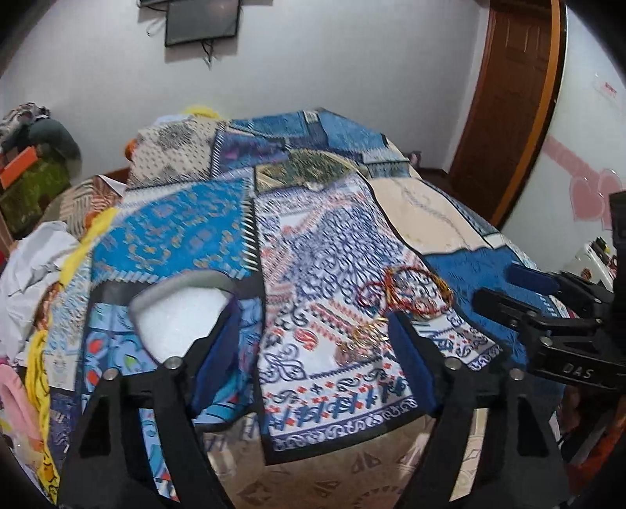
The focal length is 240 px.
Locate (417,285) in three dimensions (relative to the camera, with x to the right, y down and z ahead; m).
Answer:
(0.092, 0.029, 0.199)

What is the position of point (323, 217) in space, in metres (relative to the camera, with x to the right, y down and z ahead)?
(0.011, -0.039, 0.268)

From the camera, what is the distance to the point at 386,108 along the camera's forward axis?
144.7 cm

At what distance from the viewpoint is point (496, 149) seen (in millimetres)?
1333

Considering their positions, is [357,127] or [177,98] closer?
[357,127]

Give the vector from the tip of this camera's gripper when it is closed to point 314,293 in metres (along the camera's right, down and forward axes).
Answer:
(0.001, -0.003, 0.050)

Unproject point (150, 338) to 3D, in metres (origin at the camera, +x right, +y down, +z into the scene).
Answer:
(-0.128, 0.067, 0.148)

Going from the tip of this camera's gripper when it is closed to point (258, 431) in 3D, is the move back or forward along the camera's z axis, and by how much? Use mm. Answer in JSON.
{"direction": "back", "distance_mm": 26}

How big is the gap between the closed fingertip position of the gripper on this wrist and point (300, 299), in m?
0.05

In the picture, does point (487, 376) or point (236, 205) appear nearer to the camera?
point (487, 376)

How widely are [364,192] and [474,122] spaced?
2.03 metres

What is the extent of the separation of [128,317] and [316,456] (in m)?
0.20

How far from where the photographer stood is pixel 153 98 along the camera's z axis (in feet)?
3.03

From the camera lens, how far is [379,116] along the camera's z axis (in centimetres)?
148.3

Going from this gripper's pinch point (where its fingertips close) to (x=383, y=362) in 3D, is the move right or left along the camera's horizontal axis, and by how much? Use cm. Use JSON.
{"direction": "right", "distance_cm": 4.6}

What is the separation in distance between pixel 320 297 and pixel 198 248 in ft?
0.53

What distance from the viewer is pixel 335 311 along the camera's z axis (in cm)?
17.4

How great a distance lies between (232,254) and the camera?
257mm

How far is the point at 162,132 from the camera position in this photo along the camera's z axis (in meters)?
0.47

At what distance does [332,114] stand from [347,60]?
821 millimetres

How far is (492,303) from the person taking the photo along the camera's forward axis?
0.12 m

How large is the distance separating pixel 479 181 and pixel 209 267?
2.07 meters

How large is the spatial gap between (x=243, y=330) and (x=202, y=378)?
5.21 inches

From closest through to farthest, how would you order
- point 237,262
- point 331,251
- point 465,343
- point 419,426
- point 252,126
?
1. point 419,426
2. point 465,343
3. point 331,251
4. point 237,262
5. point 252,126

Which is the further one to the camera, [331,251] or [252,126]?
[252,126]

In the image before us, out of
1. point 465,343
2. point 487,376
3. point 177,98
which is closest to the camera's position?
point 487,376

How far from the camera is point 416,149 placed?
1.78 m
